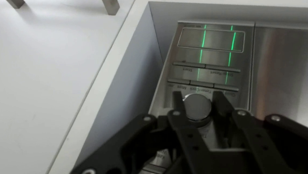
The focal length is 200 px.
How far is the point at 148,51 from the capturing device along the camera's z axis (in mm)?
281

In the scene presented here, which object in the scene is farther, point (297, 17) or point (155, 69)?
point (155, 69)

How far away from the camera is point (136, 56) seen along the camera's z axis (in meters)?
0.246

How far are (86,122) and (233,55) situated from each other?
0.157 m

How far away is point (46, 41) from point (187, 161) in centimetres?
24.2

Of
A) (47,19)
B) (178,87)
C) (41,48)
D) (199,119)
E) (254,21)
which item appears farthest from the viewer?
(47,19)

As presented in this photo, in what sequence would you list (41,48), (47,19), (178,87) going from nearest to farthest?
(178,87) < (41,48) < (47,19)

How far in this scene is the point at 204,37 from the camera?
0.724 ft

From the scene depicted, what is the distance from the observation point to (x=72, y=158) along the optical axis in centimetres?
16.5

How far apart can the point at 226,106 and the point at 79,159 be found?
4.95 inches

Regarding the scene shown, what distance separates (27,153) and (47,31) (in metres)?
0.157

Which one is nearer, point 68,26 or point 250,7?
point 250,7

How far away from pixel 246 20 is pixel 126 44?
146 millimetres

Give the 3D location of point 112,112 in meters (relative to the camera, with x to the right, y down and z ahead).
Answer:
(-0.043, 0.026, 0.206)

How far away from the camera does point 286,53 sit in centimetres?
19.1

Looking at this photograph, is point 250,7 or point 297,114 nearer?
point 297,114

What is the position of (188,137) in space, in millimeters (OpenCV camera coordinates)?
(17, 25, 96)

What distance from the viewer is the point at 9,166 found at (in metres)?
0.175

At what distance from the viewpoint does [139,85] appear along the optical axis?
267 millimetres

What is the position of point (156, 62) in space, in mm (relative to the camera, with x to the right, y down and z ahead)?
(5, -39, 322)

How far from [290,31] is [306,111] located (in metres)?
0.091

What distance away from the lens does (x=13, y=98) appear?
214 mm

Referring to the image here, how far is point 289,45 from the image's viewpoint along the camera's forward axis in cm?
19.5
